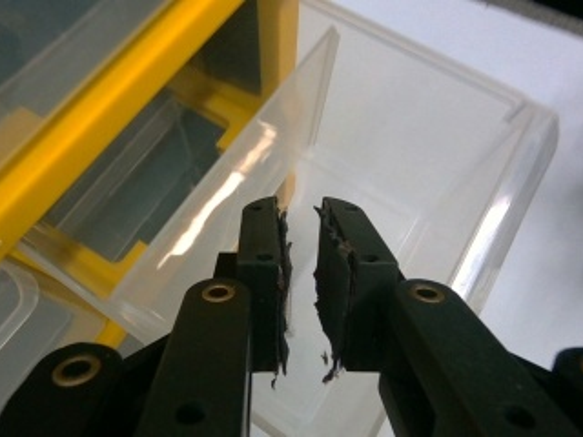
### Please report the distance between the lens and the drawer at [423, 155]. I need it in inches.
6.4

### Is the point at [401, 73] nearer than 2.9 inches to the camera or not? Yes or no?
No

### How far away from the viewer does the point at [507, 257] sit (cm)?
31.3

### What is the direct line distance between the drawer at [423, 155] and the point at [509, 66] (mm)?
294

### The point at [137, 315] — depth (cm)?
10.0

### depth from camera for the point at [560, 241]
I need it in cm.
32.0

